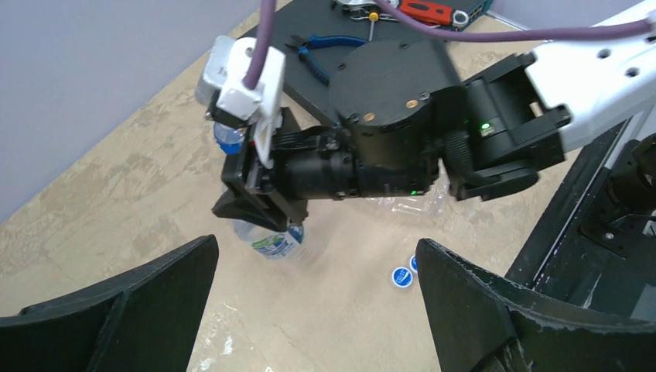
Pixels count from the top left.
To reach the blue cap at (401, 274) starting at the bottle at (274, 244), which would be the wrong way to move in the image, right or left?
left

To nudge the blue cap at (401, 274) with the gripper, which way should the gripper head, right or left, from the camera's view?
right

